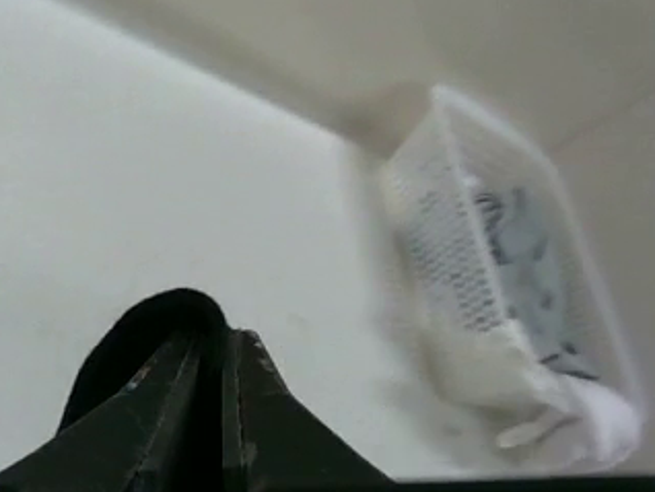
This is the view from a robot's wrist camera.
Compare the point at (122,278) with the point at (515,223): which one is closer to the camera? point at (122,278)
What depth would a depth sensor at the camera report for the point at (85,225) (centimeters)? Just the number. 54.2
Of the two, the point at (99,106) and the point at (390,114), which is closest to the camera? point at (99,106)
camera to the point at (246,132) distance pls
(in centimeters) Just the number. 73.8
